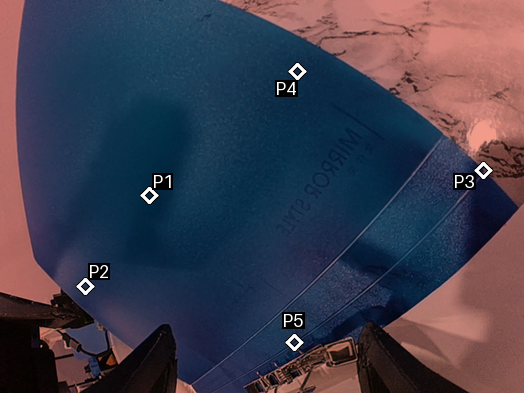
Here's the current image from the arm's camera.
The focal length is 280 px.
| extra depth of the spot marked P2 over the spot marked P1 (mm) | 82 |
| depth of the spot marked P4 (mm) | 85 |
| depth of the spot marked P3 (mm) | 71 |
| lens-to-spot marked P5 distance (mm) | 138 |
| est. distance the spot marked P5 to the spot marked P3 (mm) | 124 |
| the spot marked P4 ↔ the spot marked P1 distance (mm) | 93 |
